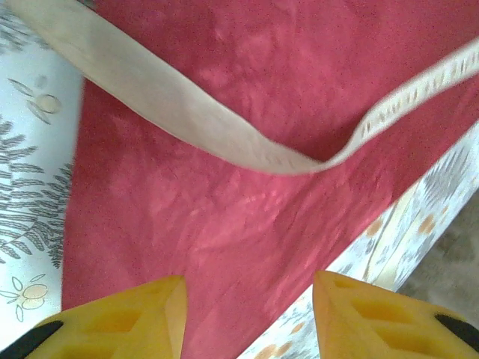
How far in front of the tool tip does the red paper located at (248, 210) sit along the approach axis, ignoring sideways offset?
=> ~0.072 m
